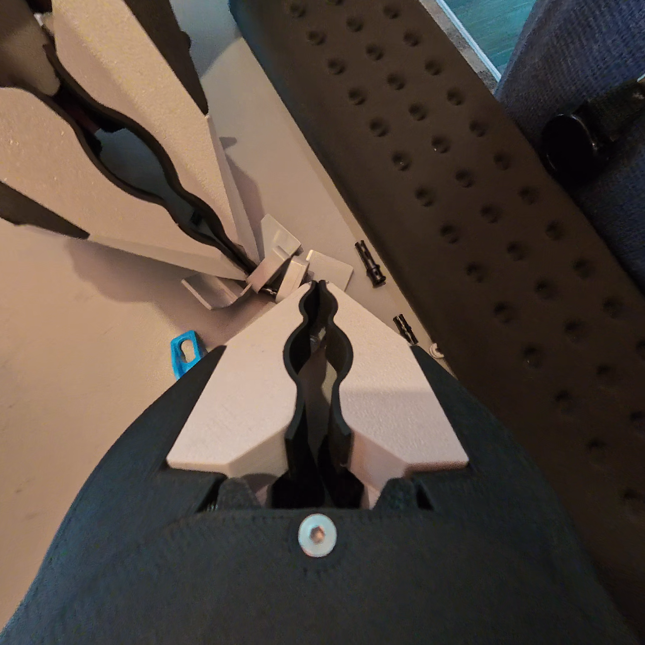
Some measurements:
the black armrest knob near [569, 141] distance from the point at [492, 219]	4.2 centimeters
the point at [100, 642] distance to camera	4.0 centimeters
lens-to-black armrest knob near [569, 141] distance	13.6 centimeters
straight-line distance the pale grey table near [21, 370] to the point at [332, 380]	13.8 centimeters
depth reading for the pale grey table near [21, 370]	13.7 centimeters
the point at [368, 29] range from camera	16.8 centimeters
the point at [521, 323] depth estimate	13.7 centimeters
